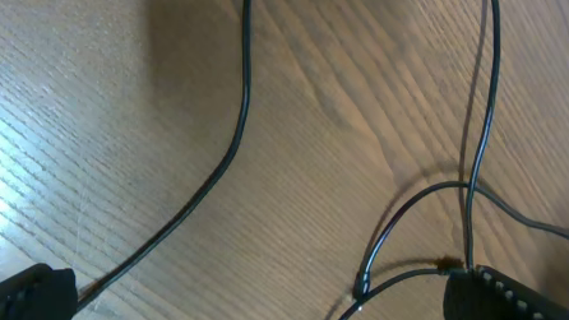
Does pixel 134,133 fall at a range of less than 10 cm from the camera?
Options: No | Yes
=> No
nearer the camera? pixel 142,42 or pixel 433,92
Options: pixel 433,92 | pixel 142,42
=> pixel 142,42
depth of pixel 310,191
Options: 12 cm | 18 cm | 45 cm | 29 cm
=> 29 cm
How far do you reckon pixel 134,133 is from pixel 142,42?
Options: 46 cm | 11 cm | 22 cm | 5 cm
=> 5 cm
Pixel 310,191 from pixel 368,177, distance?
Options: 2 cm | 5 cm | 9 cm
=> 5 cm
